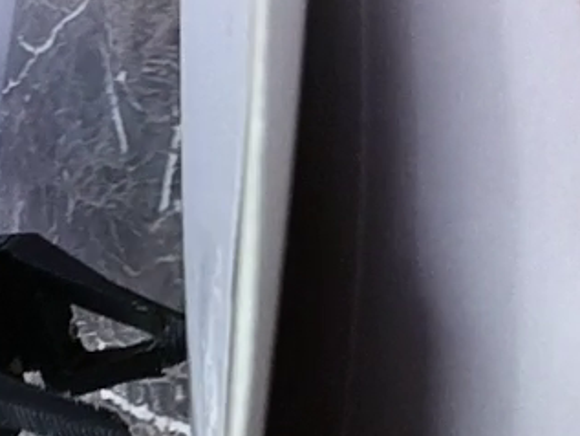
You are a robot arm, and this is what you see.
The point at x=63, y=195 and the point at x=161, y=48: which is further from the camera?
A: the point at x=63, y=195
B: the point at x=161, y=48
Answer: A
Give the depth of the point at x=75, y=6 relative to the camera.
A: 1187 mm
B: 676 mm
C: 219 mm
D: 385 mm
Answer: D
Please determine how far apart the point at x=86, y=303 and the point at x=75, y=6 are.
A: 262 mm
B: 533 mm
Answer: A
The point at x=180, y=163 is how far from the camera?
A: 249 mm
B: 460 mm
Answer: A
